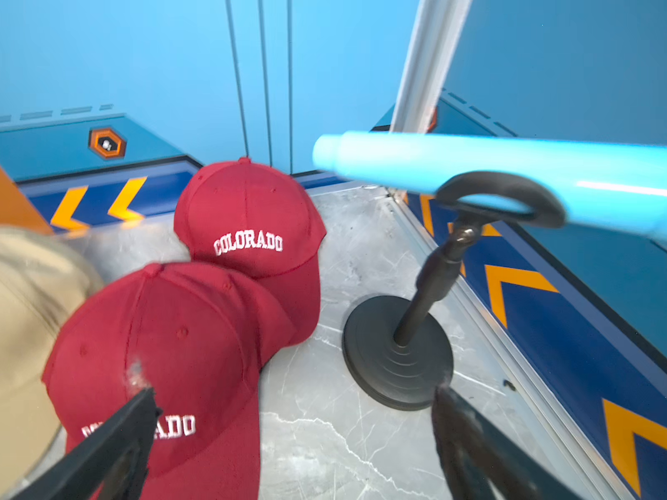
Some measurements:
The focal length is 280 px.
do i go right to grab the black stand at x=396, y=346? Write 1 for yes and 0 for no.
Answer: 1
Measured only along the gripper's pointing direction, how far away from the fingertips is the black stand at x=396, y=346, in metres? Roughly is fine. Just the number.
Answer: 0.15
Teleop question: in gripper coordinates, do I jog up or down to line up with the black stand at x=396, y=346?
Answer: down
